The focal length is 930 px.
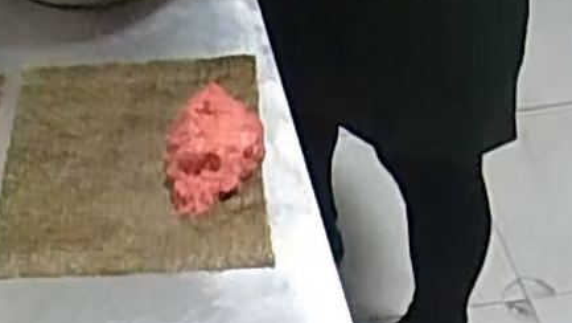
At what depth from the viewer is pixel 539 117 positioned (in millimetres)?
1792

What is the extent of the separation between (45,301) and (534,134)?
132.2cm

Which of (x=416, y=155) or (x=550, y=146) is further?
(x=550, y=146)

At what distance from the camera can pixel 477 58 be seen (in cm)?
104.8

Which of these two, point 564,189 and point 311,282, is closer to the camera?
point 311,282

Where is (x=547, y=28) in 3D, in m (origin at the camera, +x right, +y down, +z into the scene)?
(0.501, -0.258, 1.869)

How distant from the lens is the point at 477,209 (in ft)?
3.948

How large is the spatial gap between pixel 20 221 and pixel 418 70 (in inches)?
22.77

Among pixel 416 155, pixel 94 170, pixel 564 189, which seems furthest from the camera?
pixel 564 189

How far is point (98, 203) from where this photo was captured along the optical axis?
637 mm

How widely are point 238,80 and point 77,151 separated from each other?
0.453 feet

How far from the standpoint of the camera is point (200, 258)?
61.0 centimetres

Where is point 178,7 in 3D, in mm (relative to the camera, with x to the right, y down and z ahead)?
(-89, -129, 773)

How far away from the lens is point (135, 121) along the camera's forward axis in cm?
69.1

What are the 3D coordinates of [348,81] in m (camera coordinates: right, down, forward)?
(0.072, -0.095, 1.114)

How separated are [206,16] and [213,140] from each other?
174mm

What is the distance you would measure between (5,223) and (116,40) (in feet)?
0.646

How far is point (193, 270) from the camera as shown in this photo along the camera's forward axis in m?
0.606

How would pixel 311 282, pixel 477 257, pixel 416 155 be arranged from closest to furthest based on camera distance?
pixel 311 282
pixel 416 155
pixel 477 257

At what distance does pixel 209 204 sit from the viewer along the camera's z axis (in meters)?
0.630

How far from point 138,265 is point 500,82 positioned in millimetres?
579

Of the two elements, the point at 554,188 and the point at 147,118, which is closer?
the point at 147,118

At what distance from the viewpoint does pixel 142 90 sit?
0.710 meters
